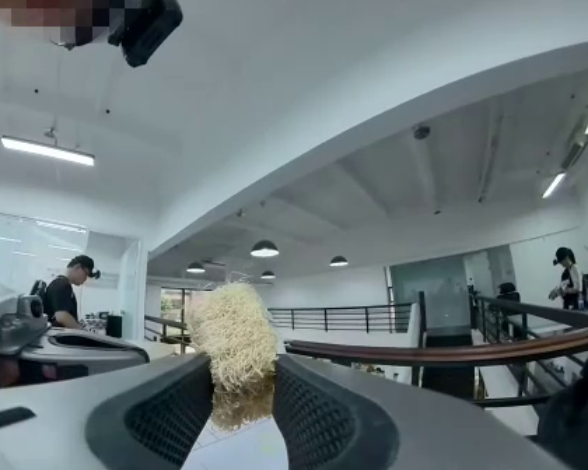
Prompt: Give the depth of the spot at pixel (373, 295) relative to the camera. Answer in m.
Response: ~6.31 meters

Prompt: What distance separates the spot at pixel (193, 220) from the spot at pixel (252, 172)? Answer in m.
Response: ~1.07 meters

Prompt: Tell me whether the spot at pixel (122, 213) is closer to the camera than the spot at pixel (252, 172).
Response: no

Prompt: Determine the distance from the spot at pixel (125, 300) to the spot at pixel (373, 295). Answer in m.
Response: ~6.59 meters

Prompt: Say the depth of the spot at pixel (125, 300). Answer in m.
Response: ~3.31 meters

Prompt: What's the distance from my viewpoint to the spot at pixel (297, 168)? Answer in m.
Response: ~1.55 meters

